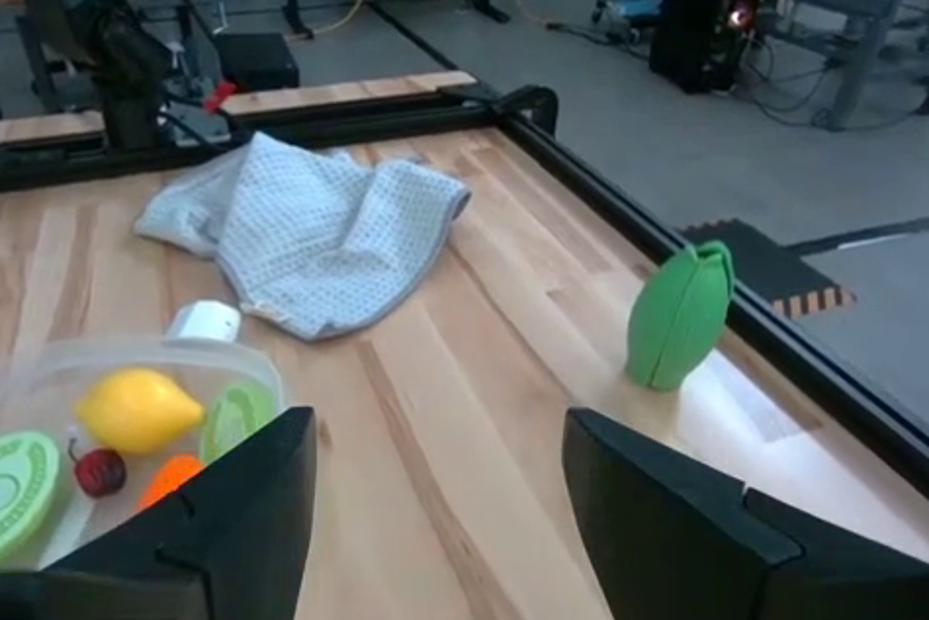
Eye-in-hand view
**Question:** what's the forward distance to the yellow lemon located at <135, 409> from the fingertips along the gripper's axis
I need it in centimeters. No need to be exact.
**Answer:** 18 centimeters.

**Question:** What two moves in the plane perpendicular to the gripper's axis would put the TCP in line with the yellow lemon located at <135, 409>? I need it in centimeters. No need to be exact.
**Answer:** 14 centimeters left, then 9 centimeters down.

